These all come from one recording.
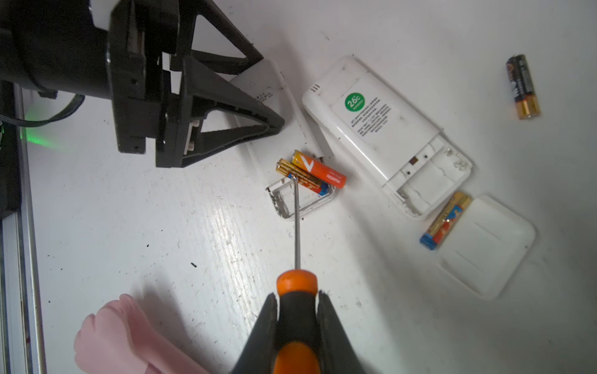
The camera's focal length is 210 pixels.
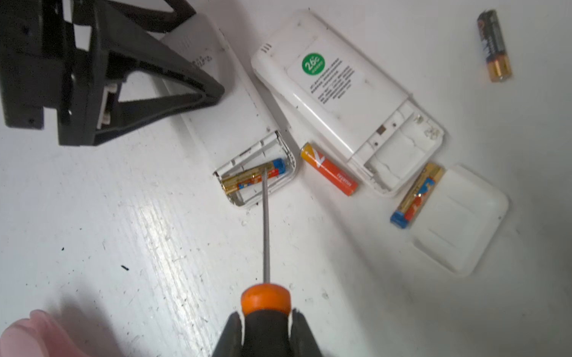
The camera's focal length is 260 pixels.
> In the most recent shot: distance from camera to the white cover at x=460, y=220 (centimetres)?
16.4
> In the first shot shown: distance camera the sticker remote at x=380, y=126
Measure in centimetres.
15.3
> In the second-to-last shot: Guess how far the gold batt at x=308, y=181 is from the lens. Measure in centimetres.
15.6
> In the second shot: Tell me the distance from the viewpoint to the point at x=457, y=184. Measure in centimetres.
16.7
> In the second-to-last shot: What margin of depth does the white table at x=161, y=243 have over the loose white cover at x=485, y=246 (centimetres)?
5.5
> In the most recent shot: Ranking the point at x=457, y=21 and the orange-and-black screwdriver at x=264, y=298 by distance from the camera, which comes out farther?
point at x=457, y=21
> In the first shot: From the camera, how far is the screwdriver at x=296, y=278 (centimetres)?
8.6
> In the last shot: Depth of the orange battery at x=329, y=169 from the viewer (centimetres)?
16.7
